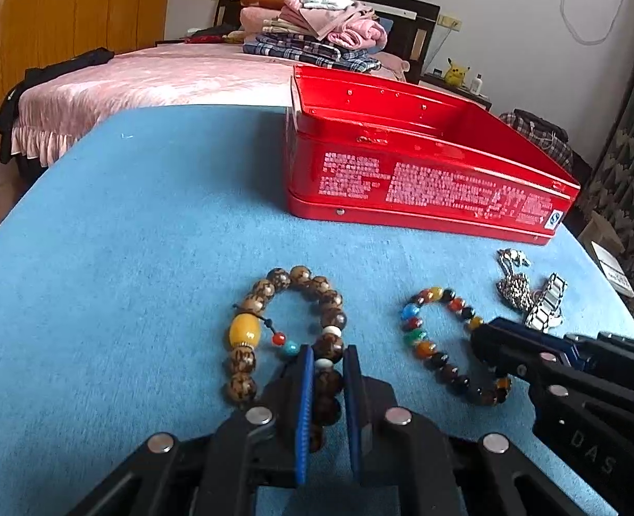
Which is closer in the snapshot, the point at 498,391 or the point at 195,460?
the point at 195,460

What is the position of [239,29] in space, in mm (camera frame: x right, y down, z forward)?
(-616, -1779, 1961)

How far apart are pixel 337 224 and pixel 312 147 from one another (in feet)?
0.18

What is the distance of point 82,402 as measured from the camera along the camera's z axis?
93mm

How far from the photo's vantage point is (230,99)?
632 millimetres

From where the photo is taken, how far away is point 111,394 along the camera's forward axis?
0.326ft

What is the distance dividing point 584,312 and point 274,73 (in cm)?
100.9

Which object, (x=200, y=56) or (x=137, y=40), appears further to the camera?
(x=137, y=40)

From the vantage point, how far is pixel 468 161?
0.18 meters

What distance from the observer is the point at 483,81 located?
1.83 meters

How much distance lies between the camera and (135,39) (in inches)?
92.25

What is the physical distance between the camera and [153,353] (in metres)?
0.12

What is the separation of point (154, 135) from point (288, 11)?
4.189 ft

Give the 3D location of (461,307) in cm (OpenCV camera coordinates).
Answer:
(8.0, 2.7, 16.1)

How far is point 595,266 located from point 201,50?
1922 millimetres

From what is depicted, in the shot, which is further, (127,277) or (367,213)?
(367,213)

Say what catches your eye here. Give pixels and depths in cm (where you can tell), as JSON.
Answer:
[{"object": "red tin", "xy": [424, 183], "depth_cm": 19.3}, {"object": "brown bead bracelet", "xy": [269, 292]}]

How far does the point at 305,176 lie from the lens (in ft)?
0.61
